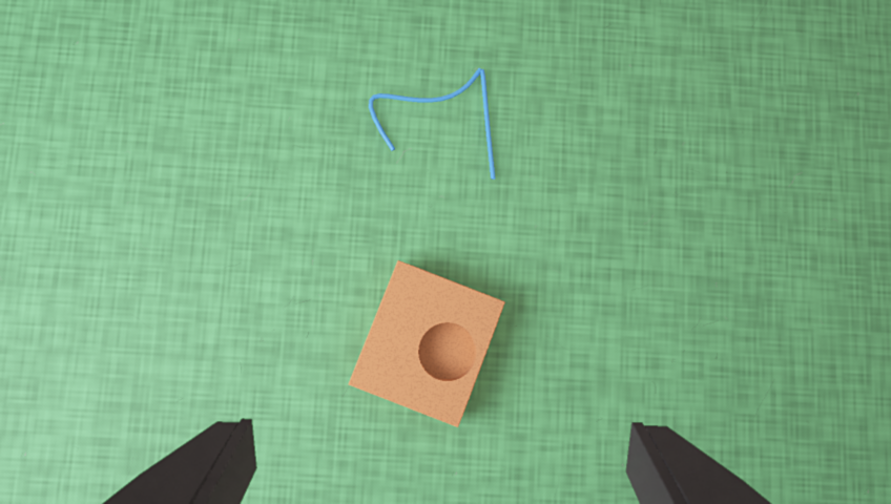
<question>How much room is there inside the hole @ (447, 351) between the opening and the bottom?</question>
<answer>0.015 m.</answer>
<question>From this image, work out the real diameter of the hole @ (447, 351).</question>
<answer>0.041 m.</answer>
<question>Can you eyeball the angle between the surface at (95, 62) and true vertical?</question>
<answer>90 degrees.</answer>
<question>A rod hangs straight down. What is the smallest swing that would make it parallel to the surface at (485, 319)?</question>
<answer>90 degrees.</answer>
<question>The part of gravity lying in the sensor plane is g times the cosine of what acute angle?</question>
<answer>83 degrees.</answer>
